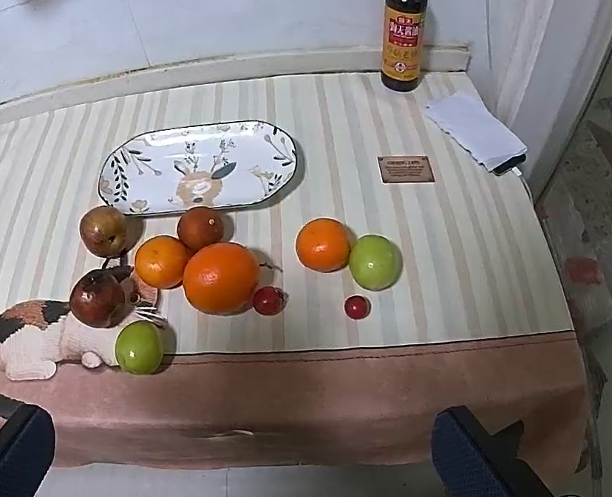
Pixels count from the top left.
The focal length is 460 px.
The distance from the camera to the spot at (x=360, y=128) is 26.5 inches.
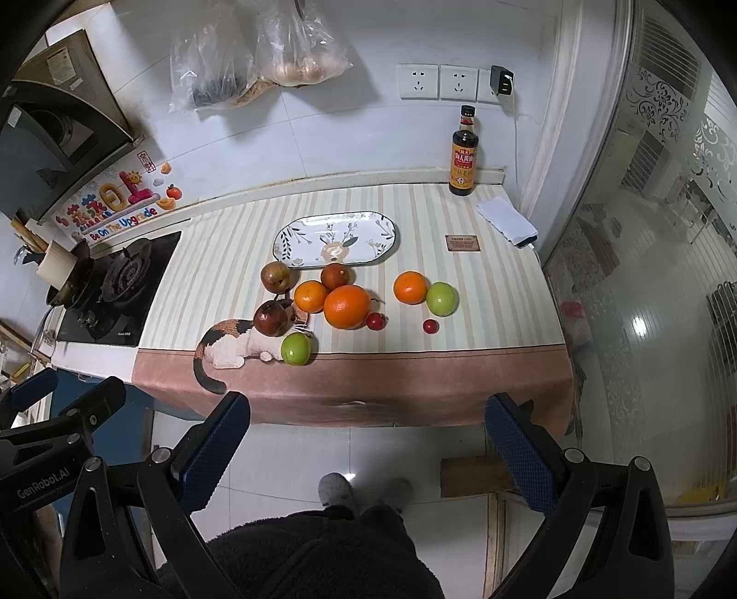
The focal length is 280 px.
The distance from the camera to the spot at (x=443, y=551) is 33.7 inches.
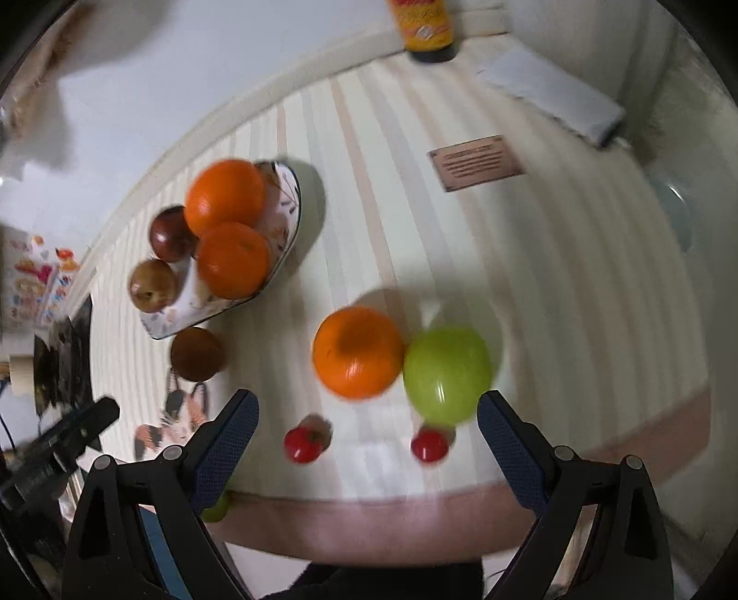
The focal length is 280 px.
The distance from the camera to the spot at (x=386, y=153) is 9.4 inches.
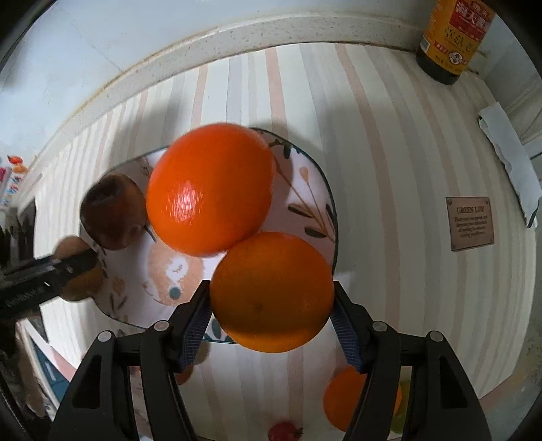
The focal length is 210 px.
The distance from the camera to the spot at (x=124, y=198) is 4.9 inches.
